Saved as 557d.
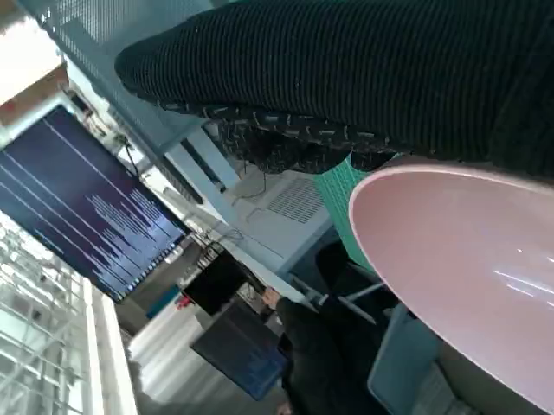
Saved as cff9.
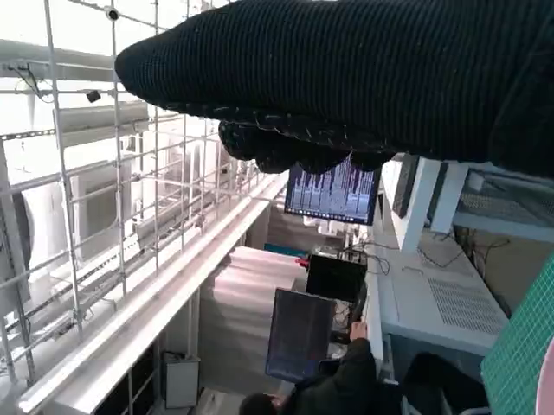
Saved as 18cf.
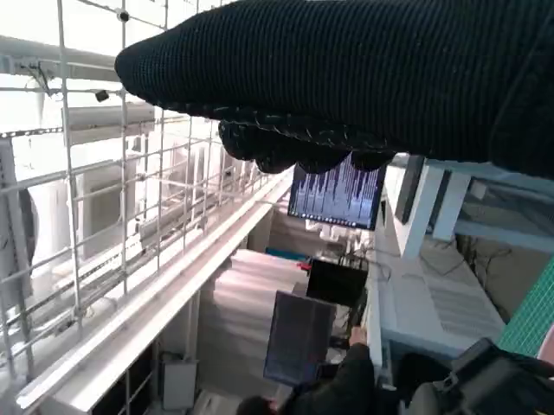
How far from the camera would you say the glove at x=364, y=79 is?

About 0.059 metres.

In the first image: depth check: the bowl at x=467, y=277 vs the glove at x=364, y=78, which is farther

The bowl is the more distant one.

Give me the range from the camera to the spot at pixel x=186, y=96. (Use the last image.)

Somewhere near 0.072 metres.

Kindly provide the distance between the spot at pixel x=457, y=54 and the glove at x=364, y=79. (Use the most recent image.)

Around 0.014 metres.

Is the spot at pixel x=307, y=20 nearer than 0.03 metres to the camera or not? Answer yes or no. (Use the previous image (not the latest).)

No.

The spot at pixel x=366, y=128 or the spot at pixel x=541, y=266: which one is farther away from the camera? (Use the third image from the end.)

The spot at pixel x=541, y=266 is more distant.

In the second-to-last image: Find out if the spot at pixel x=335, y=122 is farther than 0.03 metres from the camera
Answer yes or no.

Yes.

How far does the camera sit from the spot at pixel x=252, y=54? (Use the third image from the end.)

The camera is 0.065 metres from the spot at pixel x=252, y=54.

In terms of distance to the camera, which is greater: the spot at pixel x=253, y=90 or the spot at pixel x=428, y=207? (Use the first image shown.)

The spot at pixel x=428, y=207.

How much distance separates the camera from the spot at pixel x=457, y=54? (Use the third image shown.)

Depth: 0.053 metres.

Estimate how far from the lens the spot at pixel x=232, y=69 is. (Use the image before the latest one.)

It's about 0.066 metres away.

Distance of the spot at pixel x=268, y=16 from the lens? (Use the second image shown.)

I'd estimate 0.063 metres.

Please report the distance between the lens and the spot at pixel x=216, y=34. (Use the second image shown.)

Its depth is about 0.067 metres.

